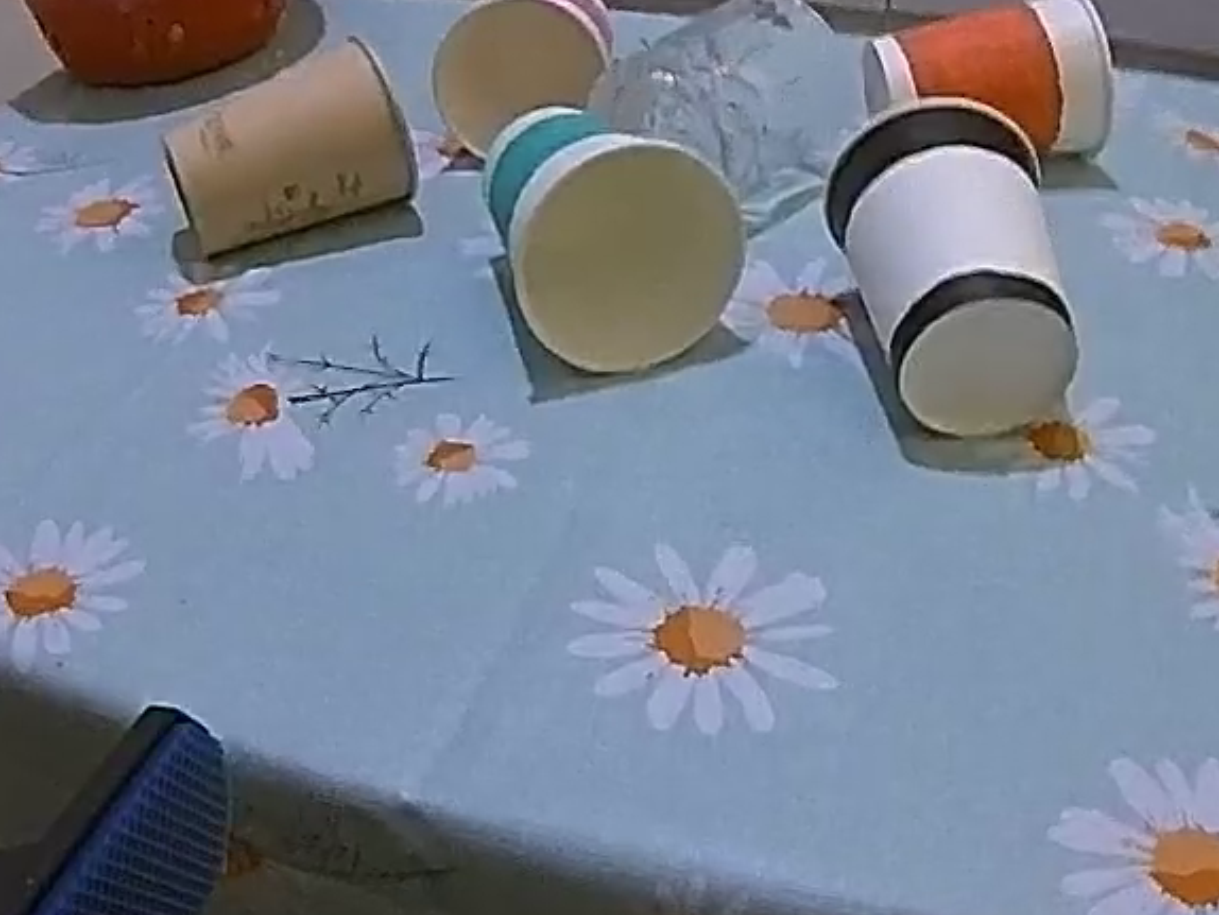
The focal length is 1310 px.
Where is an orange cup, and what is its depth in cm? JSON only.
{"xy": [1041, 62], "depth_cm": 50.4}
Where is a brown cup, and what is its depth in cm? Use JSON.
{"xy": [298, 147], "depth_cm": 46.1}
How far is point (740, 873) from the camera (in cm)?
26.2
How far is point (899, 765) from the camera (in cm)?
28.6
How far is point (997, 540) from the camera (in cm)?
35.1
